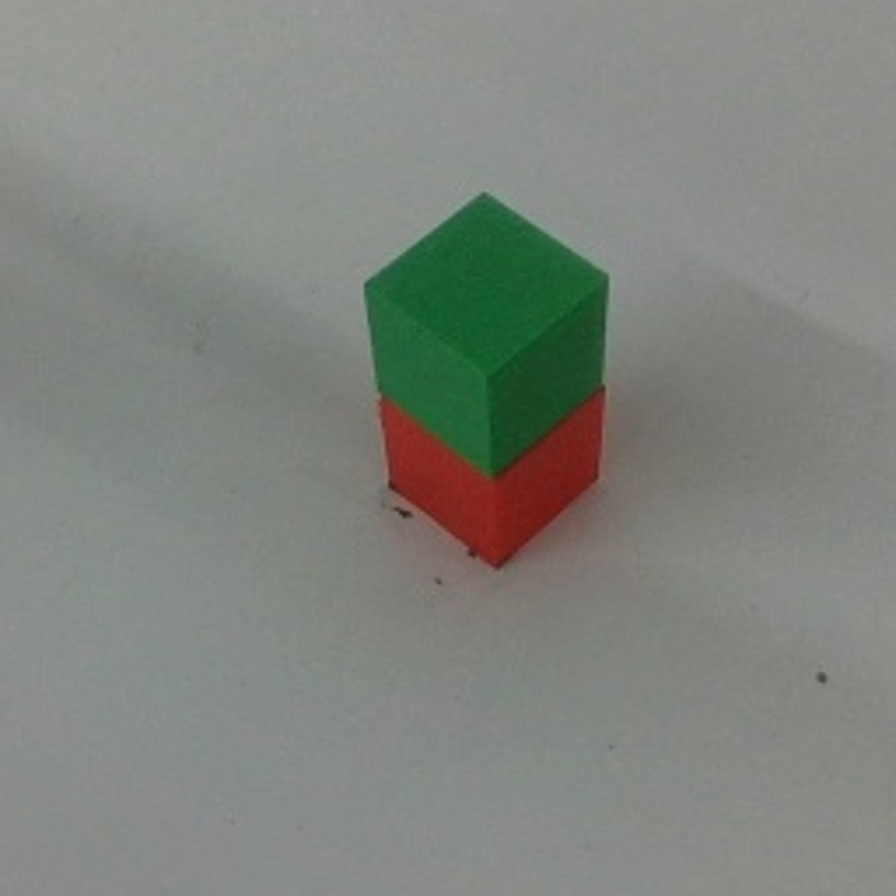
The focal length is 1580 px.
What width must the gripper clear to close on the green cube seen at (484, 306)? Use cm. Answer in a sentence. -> A grasp on the green cube seen at (484, 306) requires a jaw opening of about 7.0 centimetres.
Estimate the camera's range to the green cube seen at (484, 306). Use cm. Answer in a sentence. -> The green cube seen at (484, 306) appears at a camera distance of 43.5 centimetres.
